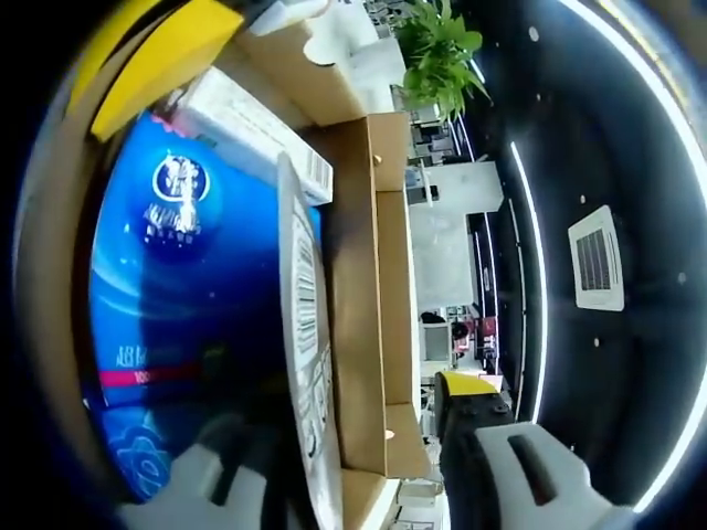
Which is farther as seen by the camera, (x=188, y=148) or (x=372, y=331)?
(x=372, y=331)

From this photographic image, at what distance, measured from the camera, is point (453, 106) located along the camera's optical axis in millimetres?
457

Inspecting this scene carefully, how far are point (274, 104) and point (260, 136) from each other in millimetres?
73

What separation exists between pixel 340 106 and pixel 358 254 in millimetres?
118

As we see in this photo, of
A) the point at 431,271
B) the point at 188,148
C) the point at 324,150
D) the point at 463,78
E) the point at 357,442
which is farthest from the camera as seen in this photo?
the point at 431,271

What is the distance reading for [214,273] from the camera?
2.90 inches

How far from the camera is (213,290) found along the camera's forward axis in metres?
0.072

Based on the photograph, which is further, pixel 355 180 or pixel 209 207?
pixel 355 180

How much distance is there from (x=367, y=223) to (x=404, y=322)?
174 millimetres

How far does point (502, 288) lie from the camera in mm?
3910

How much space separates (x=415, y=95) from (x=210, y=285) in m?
0.607

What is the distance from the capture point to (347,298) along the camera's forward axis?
0.149 m

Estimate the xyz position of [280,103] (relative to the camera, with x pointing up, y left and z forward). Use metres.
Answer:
(0.121, 0.064, 0.130)

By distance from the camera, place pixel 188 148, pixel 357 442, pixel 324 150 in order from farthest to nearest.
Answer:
pixel 324 150 → pixel 357 442 → pixel 188 148

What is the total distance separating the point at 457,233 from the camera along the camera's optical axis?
1019 millimetres

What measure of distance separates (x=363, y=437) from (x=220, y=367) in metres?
0.115

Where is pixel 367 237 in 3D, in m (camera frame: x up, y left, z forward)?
(0.020, 0.000, 0.152)

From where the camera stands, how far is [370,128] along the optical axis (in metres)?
0.185

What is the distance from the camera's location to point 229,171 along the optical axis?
0.263 ft

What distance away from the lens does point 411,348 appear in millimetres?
284

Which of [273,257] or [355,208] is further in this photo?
[355,208]

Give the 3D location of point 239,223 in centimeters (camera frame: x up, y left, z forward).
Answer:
(1.9, 5.5, 8.7)

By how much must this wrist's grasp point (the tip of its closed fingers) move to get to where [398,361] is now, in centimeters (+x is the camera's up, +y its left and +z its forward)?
(-6.4, -2.8, 15.2)

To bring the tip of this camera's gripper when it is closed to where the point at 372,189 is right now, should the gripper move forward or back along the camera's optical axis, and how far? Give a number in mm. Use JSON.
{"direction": "forward", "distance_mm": 31}

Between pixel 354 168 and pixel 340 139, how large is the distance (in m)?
0.032

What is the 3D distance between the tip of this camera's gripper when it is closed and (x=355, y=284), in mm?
54

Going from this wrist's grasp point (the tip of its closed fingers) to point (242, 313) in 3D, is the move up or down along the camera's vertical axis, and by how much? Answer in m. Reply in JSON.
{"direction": "up", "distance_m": 0.037}
